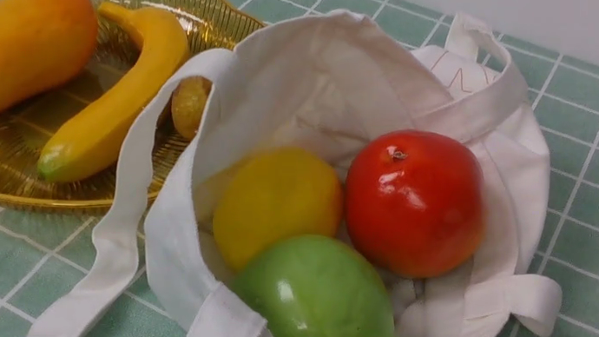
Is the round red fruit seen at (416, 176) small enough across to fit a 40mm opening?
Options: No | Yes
No
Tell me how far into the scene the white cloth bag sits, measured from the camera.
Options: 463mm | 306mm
463mm
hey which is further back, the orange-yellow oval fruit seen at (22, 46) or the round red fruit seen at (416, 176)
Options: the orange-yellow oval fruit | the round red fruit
the orange-yellow oval fruit
